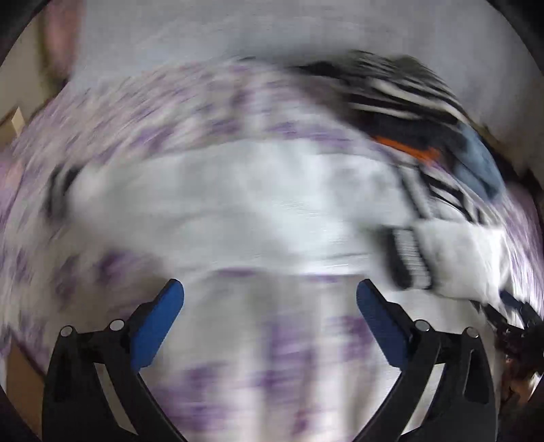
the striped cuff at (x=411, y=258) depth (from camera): 16.9 cm
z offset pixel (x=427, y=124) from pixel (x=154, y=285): 11.3 cm
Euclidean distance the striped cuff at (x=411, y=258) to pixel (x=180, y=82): 50.7 cm
